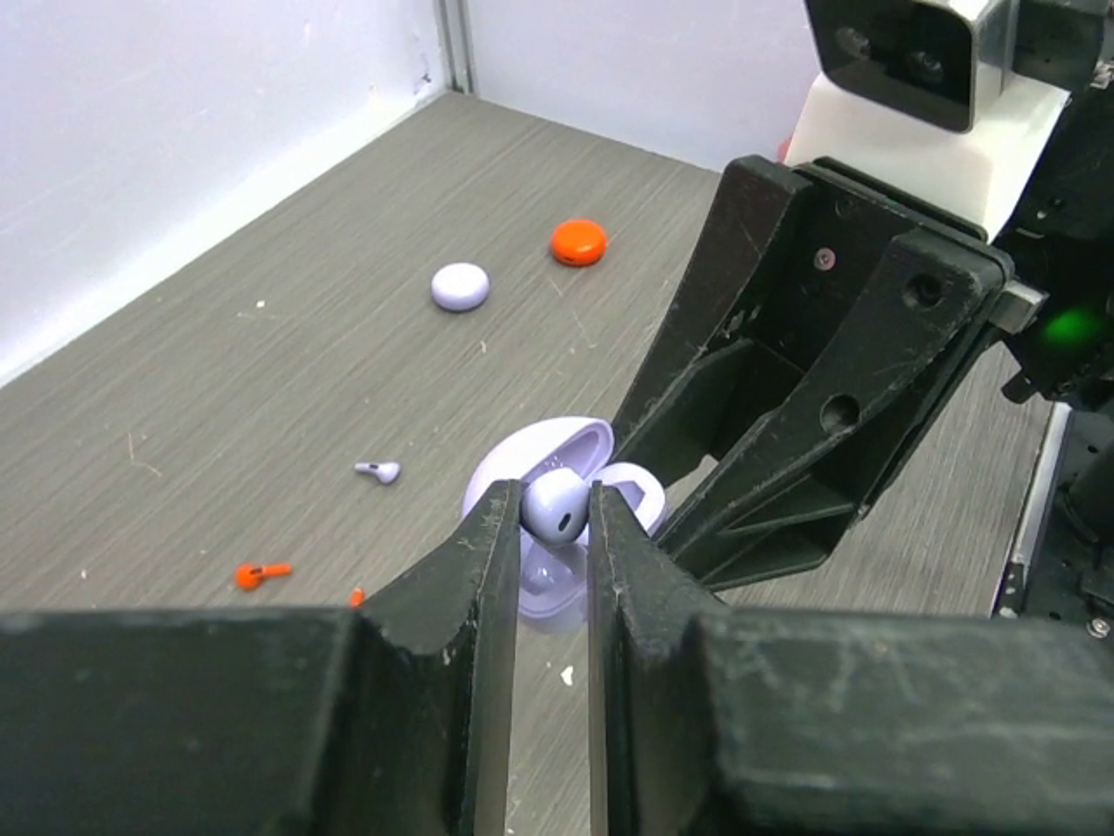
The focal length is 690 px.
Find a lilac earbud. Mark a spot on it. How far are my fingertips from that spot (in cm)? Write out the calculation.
Where the fingertips would meet: pixel (547, 498), depth ≈ 14.9 cm
Lilac earbud: pixel (559, 504), depth ≈ 13.8 cm
Ahead = object depth − fingertip depth = 13.8 − 14.9 = -1.1 cm
Right of the fingertips ≈ 0.3 cm
Down from the fingertips ≈ 0.0 cm
Distance = √(ahead² + right² + down²) = √((-1.1)² + 0.3² + 0.0²) = 1.1 cm
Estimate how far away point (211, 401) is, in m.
0.528
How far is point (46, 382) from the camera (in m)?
0.548
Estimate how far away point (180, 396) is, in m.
0.533
